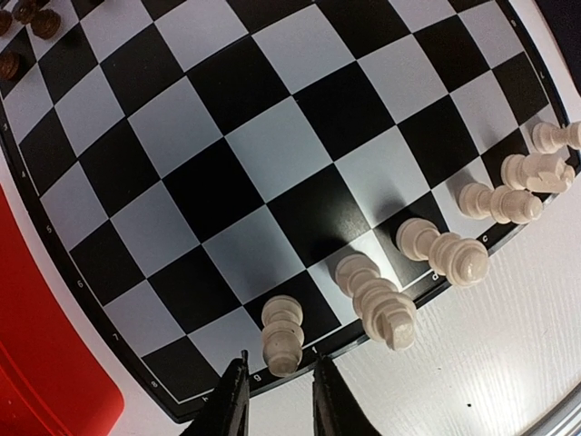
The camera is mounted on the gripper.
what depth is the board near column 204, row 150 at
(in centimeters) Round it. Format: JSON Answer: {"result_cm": 12}
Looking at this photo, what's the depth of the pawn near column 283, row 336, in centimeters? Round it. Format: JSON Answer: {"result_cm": 10}
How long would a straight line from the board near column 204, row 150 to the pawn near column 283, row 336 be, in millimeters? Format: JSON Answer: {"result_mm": 77}
